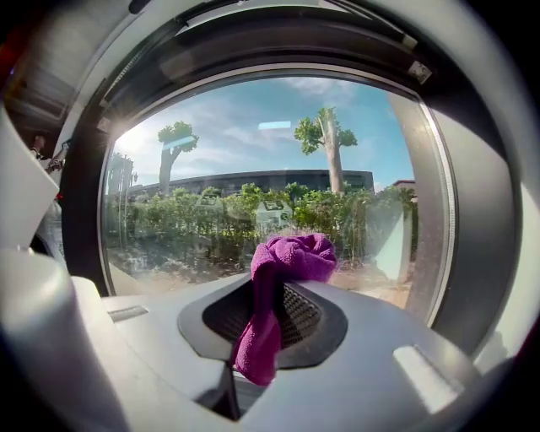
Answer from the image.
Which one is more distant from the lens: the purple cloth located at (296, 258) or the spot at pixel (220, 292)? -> the purple cloth located at (296, 258)
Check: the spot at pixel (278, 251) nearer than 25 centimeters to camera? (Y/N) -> Y
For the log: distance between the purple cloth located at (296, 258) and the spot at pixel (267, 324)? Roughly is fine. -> approximately 6 centimeters
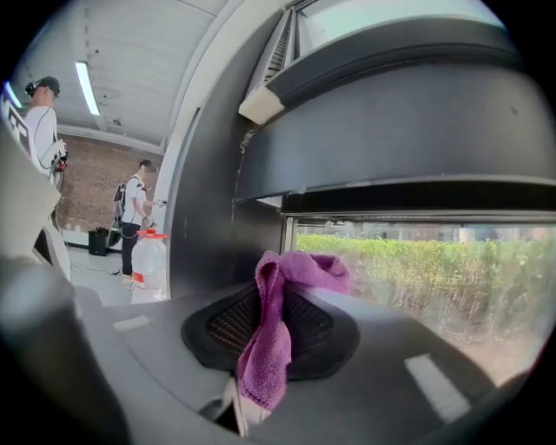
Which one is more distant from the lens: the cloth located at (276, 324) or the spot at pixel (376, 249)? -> the spot at pixel (376, 249)
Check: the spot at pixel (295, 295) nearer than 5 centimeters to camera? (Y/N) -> N
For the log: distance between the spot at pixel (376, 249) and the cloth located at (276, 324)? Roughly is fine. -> approximately 12 centimeters
